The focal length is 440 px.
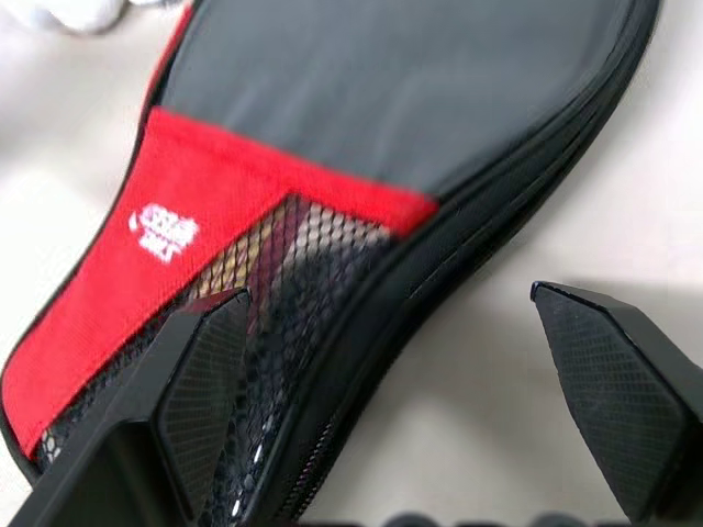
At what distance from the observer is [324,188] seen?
12.9cm

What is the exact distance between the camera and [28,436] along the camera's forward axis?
0.14 metres

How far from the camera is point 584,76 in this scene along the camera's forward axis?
11.8 cm

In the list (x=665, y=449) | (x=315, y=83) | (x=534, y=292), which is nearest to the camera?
(x=665, y=449)

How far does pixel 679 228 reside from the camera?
4.41 inches

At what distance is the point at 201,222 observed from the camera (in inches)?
5.60

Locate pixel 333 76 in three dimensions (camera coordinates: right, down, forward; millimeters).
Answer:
(-4, -65, 150)

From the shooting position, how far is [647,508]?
2.56 inches

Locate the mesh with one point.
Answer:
(290,248)

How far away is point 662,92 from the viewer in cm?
12.1

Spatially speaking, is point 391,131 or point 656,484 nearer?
point 656,484

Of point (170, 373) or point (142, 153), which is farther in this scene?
point (142, 153)

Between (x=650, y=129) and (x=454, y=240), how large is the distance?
6.4cm

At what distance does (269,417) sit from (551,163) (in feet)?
0.34

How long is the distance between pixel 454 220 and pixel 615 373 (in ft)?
0.19

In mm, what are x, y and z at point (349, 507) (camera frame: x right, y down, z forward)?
(1, 65, 115)

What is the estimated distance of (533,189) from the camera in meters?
0.12

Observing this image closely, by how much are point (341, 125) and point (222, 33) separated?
81mm
